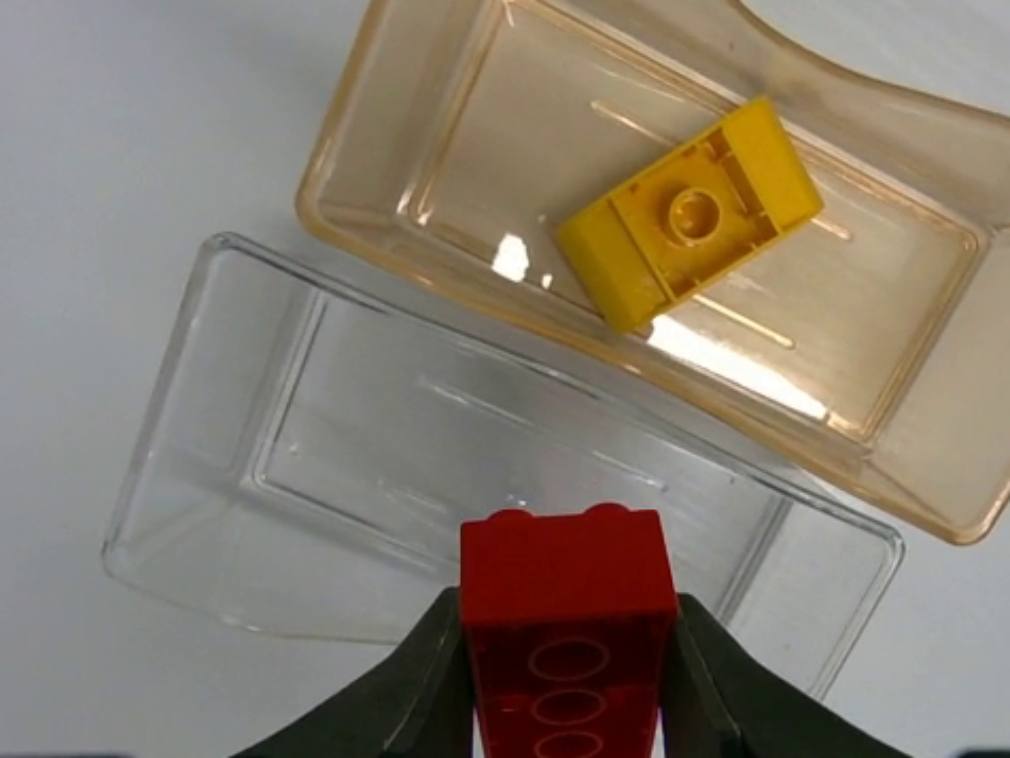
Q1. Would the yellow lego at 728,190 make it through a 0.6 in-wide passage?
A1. No.

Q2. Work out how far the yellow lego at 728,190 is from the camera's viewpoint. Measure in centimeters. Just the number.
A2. 20.4

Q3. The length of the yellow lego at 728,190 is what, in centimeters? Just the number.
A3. 6.1

